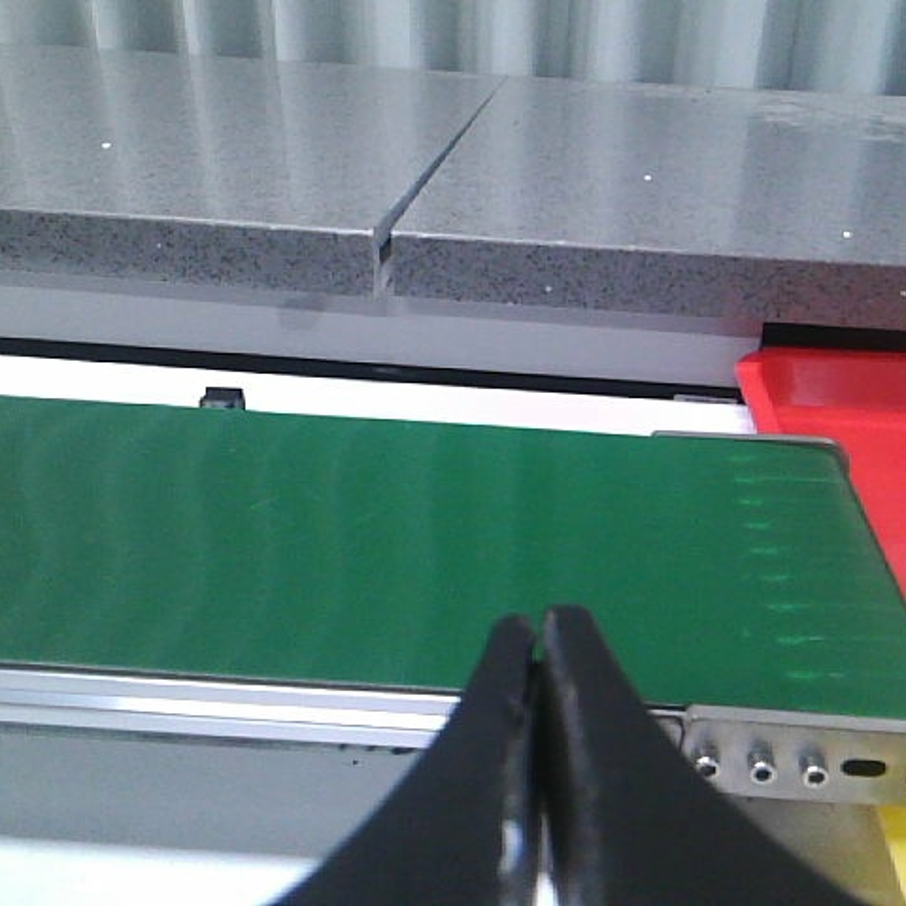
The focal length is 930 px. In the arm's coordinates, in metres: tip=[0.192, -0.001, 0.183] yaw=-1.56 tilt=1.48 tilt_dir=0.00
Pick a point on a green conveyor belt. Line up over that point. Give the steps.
Green conveyor belt: pixel (212, 542)
Where the gripper would land: below the image
Gap right in the image ≈ -0.102 m
Gap up in the image ≈ 0.167 m
Image right, in the arm's axes = (cos(yaw), sin(yaw)) = (cos(-1.56), sin(-1.56)) = (0.011, -1.000)
Image up, in the arm's axes = (-sin(yaw), cos(yaw)) = (1.000, 0.011)
Move = gap right × image right + gap up × image up = -0.102 × (0.011, -1.000) + 0.167 × (1.000, 0.011) = (0.166, 0.104) m
New position = tip + move = (0.192, -0.001) + (0.166, 0.104) = (0.358, 0.103) m
Length of the move = √(0.166² + 0.104²) = 0.196 m
Lined up to begin with (within 0.02 m)? 0.196 ≥ 0.02, so no
